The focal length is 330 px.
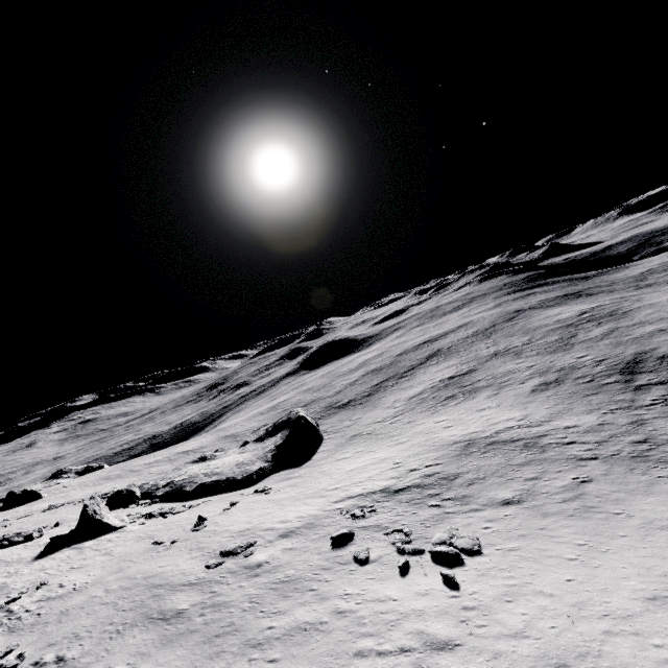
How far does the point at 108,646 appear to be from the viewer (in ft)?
42.7

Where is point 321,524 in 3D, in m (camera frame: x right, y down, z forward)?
(-0.73, 11.66, 20.44)

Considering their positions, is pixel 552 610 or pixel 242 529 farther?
pixel 242 529

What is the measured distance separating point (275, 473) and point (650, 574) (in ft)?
116

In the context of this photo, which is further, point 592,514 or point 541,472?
point 541,472

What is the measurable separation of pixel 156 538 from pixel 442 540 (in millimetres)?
19825

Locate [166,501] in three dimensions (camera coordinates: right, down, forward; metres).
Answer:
(-18.87, 18.87, 37.62)

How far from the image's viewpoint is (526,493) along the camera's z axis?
18656 mm

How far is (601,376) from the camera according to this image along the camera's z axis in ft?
111

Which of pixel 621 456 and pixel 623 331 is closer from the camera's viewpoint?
pixel 621 456

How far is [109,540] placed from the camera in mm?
24375

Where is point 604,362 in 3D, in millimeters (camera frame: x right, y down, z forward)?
(29650, 3142, 36562)

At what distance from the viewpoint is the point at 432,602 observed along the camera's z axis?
11.9 m

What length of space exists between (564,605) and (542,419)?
20597 millimetres

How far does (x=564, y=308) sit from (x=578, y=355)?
3545 cm

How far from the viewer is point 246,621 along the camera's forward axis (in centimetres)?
1282

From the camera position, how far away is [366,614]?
38.9ft

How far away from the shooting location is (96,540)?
2475 cm

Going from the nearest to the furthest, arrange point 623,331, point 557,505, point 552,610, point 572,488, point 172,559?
point 552,610 < point 557,505 < point 572,488 < point 172,559 < point 623,331

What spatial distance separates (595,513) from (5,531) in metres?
54.7

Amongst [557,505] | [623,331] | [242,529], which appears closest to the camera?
[557,505]

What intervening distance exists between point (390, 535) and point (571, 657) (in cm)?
940

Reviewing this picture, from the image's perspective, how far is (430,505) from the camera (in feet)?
65.3
